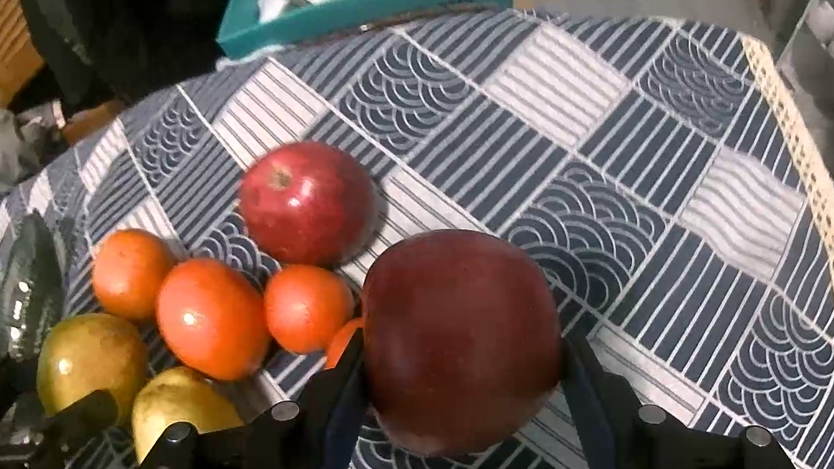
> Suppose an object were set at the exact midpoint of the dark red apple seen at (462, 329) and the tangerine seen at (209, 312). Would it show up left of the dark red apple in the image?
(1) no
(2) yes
(2) yes
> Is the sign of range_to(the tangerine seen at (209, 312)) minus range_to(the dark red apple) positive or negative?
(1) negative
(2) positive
(2) positive
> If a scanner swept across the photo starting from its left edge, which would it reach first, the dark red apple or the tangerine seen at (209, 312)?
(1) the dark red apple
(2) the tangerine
(2) the tangerine
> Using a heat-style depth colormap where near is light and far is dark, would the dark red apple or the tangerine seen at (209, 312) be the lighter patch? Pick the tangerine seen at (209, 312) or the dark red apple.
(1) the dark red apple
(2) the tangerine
(1) the dark red apple
